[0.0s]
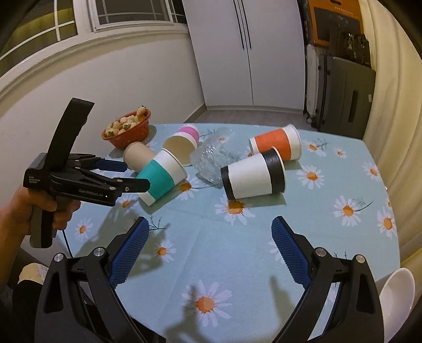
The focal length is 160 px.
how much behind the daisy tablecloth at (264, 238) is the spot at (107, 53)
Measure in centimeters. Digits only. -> 33.9
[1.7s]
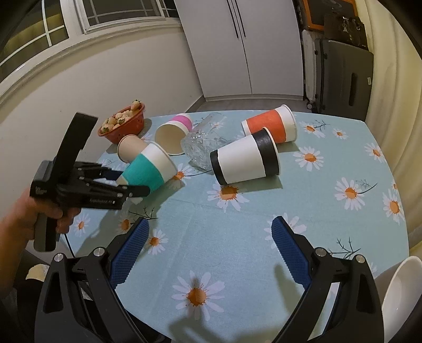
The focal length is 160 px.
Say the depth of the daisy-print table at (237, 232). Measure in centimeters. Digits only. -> 20.0
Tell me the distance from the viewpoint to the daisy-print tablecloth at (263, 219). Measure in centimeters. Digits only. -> 20.3
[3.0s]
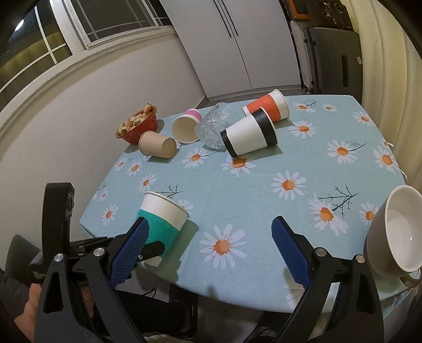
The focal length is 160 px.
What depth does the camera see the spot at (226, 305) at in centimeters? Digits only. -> 44.5
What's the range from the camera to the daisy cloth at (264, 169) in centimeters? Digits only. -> 26.7
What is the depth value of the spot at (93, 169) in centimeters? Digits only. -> 66.5
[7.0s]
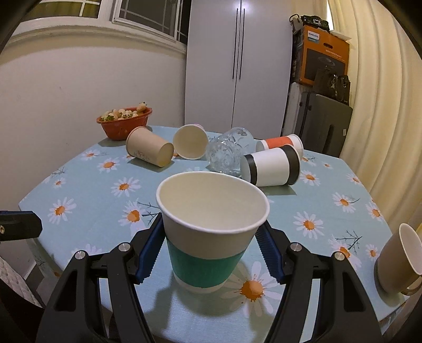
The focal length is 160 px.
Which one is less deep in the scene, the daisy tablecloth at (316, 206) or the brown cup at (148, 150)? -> daisy tablecloth
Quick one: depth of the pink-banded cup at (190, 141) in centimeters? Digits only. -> 33.0
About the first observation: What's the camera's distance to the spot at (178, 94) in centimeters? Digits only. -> 122.6
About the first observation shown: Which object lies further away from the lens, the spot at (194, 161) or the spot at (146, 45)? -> spot at (146, 45)
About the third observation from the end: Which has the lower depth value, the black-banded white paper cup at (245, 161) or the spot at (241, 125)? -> black-banded white paper cup at (245, 161)
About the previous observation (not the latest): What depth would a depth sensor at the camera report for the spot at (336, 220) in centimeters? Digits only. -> 15.9
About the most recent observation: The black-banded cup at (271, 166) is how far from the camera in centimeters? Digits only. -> 24.3
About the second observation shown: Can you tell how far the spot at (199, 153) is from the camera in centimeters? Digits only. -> 28.2
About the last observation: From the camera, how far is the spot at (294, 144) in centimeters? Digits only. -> 30.8
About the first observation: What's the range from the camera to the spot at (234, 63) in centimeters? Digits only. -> 119.8
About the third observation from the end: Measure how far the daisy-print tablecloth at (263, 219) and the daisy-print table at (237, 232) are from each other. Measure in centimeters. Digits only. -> 3.9
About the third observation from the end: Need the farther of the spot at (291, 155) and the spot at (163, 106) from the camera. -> spot at (163, 106)
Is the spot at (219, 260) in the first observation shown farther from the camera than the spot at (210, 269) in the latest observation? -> yes
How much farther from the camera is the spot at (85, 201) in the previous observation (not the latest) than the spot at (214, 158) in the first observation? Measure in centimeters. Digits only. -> 34.2
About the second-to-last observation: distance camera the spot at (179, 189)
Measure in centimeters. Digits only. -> 31.2
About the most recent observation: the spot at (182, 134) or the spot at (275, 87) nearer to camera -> spot at (182, 134)
